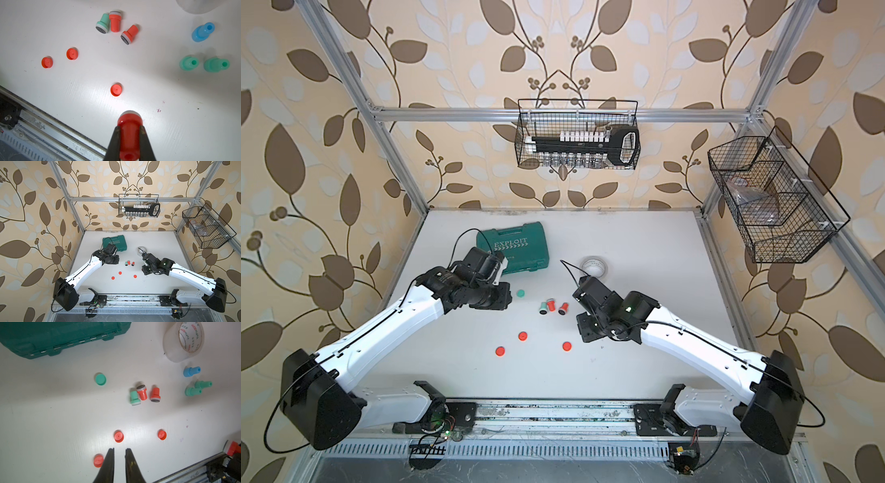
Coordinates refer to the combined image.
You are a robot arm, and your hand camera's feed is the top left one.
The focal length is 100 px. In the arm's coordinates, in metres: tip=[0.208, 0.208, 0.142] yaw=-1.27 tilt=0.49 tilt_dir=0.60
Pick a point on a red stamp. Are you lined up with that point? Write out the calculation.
Red stamp: at (129, 137)
Going straight down, the gripper lands at: (139, 99)
Error right in the picture ≈ 0.001 m
Error up in the picture ≈ 0.006 m (measured parallel to the ground, though from here the point appears below the landing spot)
Picture right, in the arm's axes = (cos(yaw), sin(yaw)) = (cos(-1.27), sin(-1.27)) = (0.296, -0.955)
Picture up, in the arm's axes = (-sin(yaw), cos(yaw)) = (0.955, 0.296)
Move = error right × picture right + error up × picture up = 0.001 × (0.296, -0.955) + 0.006 × (0.955, 0.296) = (0.006, 0.001) m
Goal = tip + move = (0.208, 0.208) + (0.006, 0.001) = (0.214, 0.209) m
Distance to move = √(0.006² + 0.001²) = 0.006 m
Lined up (within 0.02 m)? 0.006 < 0.02, so yes
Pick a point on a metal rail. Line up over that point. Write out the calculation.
Metal rail: at (53, 121)
Going straight down, the gripper lands at: (139, 99)
Error right in the picture ≈ -0.225 m
Error up in the picture ≈ -0.063 m
Picture right, in the arm's axes = (cos(yaw), sin(yaw)) = (cos(-1.27), sin(-1.27)) = (0.296, -0.955)
Picture up, in the arm's axes = (-sin(yaw), cos(yaw)) = (0.955, 0.296)
Move = error right × picture right + error up × picture up = -0.225 × (0.296, -0.955) + (-0.063) × (0.955, 0.296) = (-0.127, 0.196) m
Goal = tip + move = (0.208, 0.208) + (-0.127, 0.196) = (0.081, 0.404) m
Distance to move = √((-0.127)² + 0.196²) = 0.234 m
Lined up before moving (within 0.02 m)? 0.234 ≥ 0.02, so no
